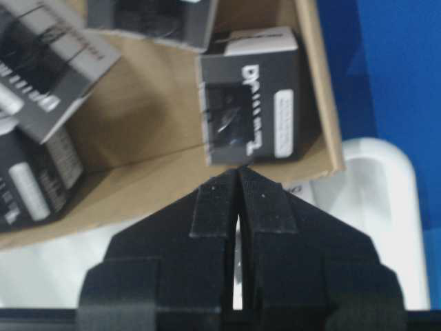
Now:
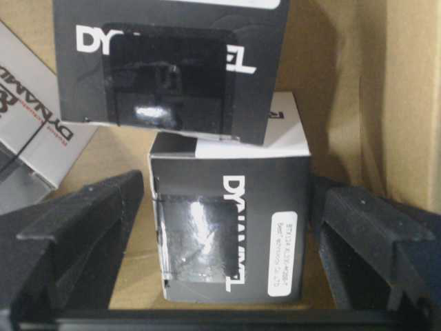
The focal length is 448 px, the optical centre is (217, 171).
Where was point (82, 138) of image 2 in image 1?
[107, 60]
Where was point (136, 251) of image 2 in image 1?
[152, 155]
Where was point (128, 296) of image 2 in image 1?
[148, 179]
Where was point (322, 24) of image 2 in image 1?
out of view
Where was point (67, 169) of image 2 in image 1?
[99, 74]
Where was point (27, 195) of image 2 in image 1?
[76, 88]
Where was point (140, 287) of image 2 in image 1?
[156, 173]
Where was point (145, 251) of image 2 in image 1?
[159, 154]
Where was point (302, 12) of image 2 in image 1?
out of view
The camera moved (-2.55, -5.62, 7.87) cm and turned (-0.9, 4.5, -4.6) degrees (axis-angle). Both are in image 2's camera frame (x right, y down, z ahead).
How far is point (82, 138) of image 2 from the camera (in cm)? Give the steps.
Match in image 1: (107, 60)
Lens distortion: small
With the camera's turn undone = (107, 60) rotated by (0.9, -4.5, 4.6) degrees = (78, 40)
Disparity in y = 40 - 138 = -98 px
Pixels from centre = 40 - 171 = -131 px
Depth = (focal length * move down - pixels from centre * move ahead) / disparity = (448 * (-5.62) - (-131) * 7.87) / (-98) = (-2517.76 - (-1030.97)) / (-98) = -1486.79 / (-98) = 15.2 cm
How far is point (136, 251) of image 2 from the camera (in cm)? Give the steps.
Match in image 1: (152, 155)
Lens distortion: small
With the camera's turn undone = (152, 155) rotated by (0.9, -4.5, 4.6) degrees = (117, 141)
Disparity in y = 141 - 251 = -110 px
Pixels from centre = 141 - 171 = -30 px
Depth = (focal length * move down - pixels from centre * move ahead) / disparity = (448 * (-5.62) - (-30) * 7.87) / (-110) = (-2517.76 - (-236.1)) / (-110) = -2281.66 / (-110) = 20.7 cm
